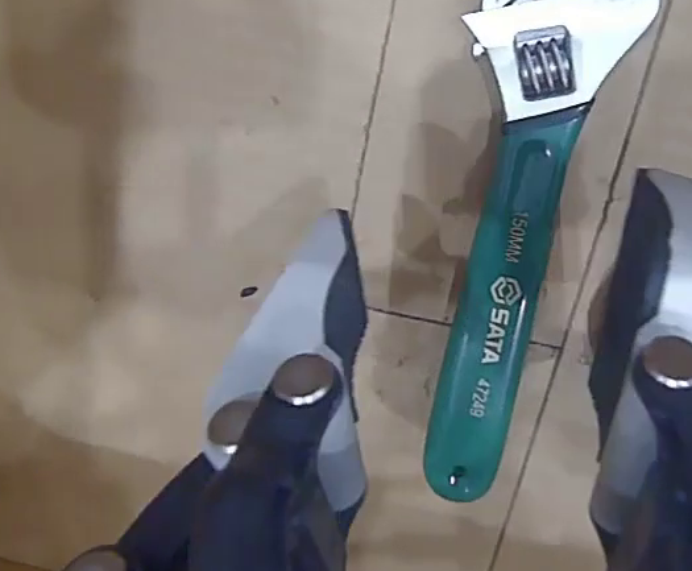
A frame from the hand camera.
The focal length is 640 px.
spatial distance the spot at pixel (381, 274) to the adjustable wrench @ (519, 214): 4.0 cm
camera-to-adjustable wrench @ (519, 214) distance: 14.6 cm
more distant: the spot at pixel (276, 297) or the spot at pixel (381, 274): the spot at pixel (381, 274)
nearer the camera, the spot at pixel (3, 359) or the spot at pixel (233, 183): the spot at pixel (233, 183)
